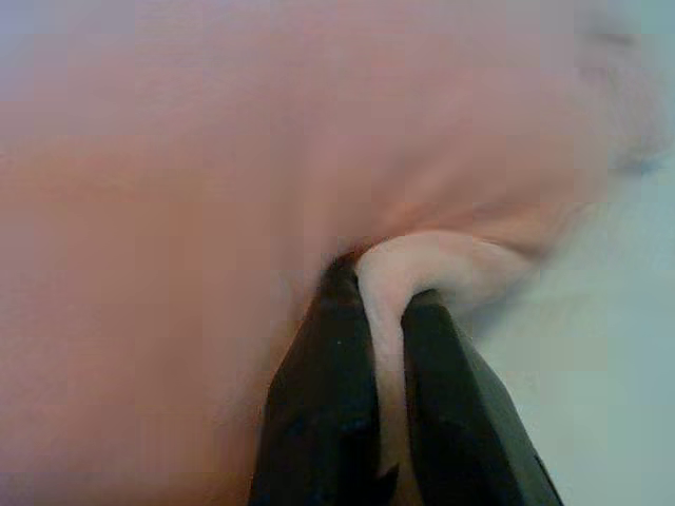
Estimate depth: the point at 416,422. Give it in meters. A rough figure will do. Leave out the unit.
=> 0.06
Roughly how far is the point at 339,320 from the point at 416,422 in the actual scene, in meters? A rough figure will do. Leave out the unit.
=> 0.02
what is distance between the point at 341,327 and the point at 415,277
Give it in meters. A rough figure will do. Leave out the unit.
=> 0.02
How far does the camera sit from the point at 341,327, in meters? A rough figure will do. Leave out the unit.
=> 0.07
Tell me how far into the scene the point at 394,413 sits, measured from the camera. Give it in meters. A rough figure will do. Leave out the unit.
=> 0.07
